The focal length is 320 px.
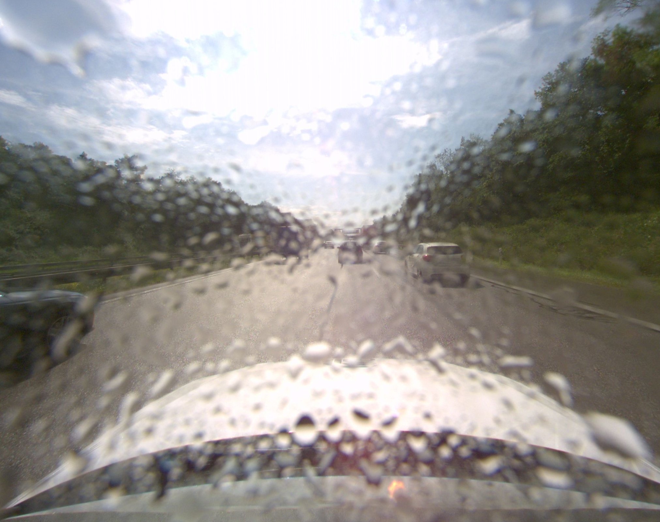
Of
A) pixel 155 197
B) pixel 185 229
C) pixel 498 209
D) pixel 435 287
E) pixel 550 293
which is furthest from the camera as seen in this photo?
pixel 185 229

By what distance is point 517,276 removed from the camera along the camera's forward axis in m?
12.4

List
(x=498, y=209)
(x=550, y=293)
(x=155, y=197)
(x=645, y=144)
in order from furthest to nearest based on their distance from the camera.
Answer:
(x=155, y=197)
(x=498, y=209)
(x=645, y=144)
(x=550, y=293)

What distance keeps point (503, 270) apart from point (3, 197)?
5780 cm

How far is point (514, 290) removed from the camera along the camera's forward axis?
9.03 metres

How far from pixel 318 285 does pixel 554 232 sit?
17008 mm

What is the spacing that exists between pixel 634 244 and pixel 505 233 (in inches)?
495

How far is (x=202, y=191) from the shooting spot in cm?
7764

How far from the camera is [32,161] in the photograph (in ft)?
153

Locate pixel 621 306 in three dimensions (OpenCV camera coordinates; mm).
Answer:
(6343, 982, 6641)

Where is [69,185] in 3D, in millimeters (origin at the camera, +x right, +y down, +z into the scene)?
(-38693, -11278, 48605)

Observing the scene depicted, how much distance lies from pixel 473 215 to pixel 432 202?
20341 mm

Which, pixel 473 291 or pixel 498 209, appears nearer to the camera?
pixel 473 291

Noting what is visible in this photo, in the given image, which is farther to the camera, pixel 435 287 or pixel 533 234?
pixel 533 234

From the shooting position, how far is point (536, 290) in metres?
9.08

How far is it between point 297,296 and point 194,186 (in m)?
75.5

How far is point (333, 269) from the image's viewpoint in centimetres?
1745

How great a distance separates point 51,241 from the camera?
37.6 metres

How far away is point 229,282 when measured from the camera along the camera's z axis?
40.0ft

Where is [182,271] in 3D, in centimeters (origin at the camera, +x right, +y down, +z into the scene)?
(-681, 46, 1514)

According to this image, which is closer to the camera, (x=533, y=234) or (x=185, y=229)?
(x=533, y=234)

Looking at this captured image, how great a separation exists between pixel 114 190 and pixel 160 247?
11442 mm

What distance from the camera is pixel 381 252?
35.5 m
